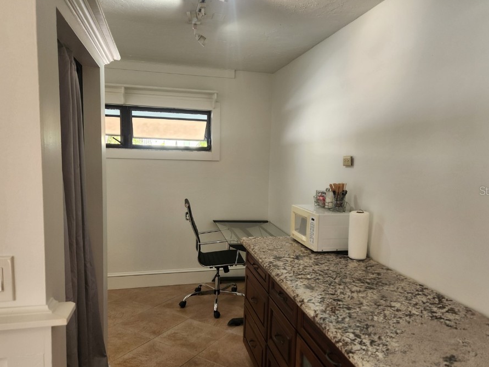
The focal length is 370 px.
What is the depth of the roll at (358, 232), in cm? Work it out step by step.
Endpoints: (359, 210), (357, 260)
Real size: about 31.4 cm
Apparent size = sqrt((359 - 357)^2 + (260 - 210)^2) = 50 px
Depth = focal length * real size / apparent size = 370 * 31.4 / 50 = 232.4 cm
